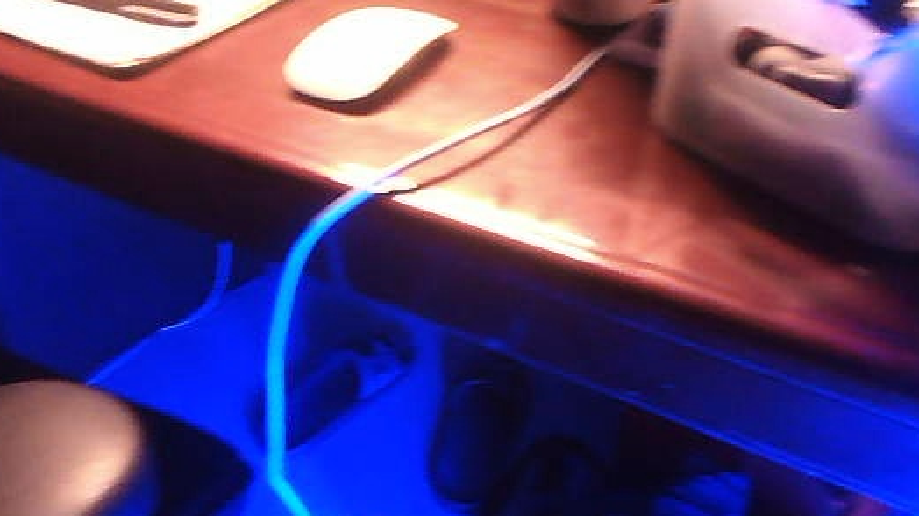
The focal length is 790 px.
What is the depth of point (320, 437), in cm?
121.7
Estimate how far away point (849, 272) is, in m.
0.30
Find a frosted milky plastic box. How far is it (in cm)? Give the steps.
Location: (884, 165)
Opposite edges: (798, 206), (849, 9)
Apparent size = sqrt((849 - 798)^2 + (206 - 9)^2) = 203 px
Physical size ≈ 8.2 cm
Depth = focal length * physical size / apparent size = 790 * 8.2 / 203 = 31.9 cm
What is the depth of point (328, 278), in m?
0.38
